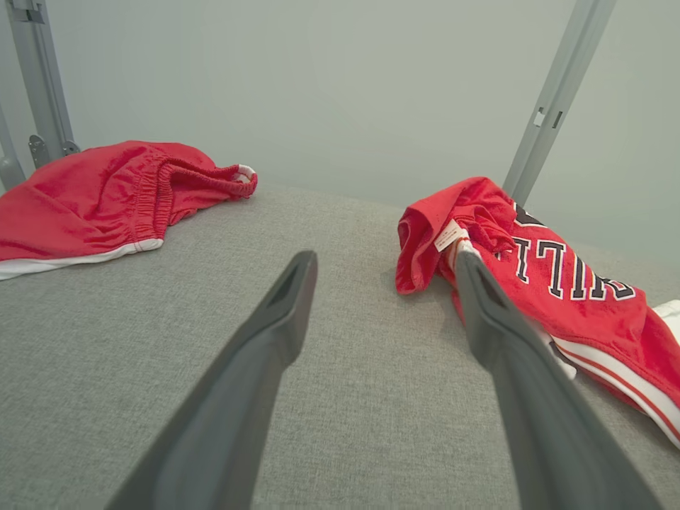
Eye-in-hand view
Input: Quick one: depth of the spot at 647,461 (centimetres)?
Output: Around 20.6 centimetres
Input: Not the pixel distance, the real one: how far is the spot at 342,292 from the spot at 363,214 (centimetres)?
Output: Around 16.0 centimetres
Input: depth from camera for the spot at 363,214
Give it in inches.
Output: Around 17.2 inches
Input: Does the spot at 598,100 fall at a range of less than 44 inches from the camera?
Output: Yes
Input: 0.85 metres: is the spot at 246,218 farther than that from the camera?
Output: No
